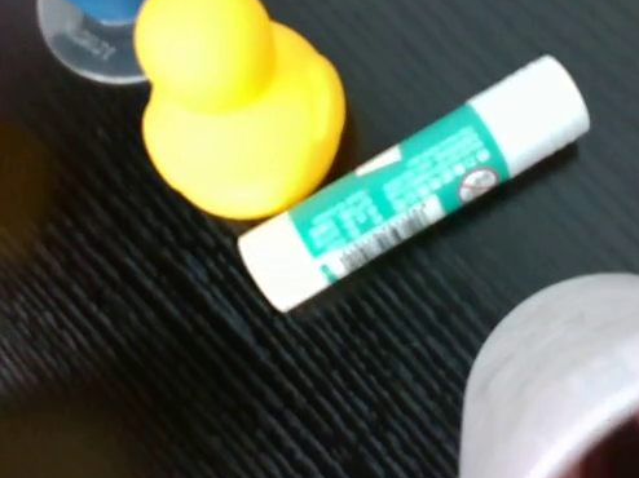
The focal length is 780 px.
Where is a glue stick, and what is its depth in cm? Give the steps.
Location: (530, 115)
Edge pixels: (253, 279), (576, 87)
Apparent size = sqrt((576 - 253)**2 + (279 - 87)**2) = 376 px
Actual size ~ 9.2 cm
Distance from the camera = focal length * actual size / apparent size = 780 * 9.2 / 376 = 19.1 cm
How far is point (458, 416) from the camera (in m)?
0.195
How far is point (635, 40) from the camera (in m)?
0.212
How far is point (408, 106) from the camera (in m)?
0.212
